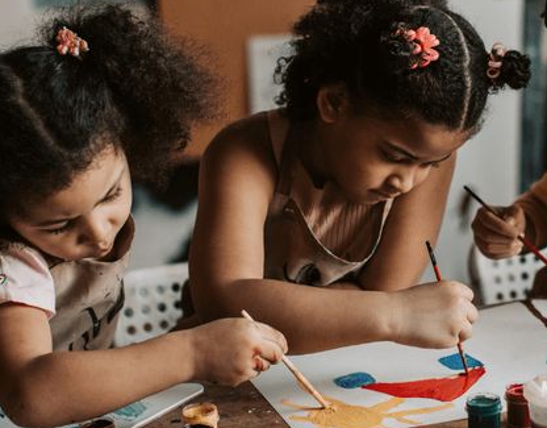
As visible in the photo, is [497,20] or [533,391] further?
[497,20]

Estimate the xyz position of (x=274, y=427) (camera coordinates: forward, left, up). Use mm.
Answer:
(1325, -1, -255)

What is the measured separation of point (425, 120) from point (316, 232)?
1.07 ft

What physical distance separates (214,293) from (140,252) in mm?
2031

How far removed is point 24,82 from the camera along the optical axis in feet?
4.56

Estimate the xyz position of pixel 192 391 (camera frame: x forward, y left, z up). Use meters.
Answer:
(1.43, 0.10, -0.23)

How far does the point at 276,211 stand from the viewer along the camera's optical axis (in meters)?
1.72

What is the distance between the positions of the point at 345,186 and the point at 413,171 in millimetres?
119

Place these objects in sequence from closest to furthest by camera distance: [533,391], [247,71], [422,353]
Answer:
[533,391] → [422,353] → [247,71]

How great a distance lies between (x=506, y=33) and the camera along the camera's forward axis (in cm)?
364

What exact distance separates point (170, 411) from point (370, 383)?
0.26 m

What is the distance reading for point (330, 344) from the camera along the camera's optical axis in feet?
4.85

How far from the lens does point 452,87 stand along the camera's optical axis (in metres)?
1.49

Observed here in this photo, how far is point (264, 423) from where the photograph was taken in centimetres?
134

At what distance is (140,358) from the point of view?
131cm

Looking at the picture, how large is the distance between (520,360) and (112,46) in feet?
2.30

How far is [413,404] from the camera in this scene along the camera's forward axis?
1.36m

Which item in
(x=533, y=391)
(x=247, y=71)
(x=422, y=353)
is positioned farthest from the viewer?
(x=247, y=71)

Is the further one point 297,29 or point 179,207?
point 179,207

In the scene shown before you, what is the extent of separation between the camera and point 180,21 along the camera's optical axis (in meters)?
3.48

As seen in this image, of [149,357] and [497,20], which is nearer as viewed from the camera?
[149,357]

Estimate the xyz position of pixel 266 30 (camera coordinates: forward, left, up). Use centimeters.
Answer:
(353, 2, 59)

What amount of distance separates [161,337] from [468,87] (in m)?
0.55
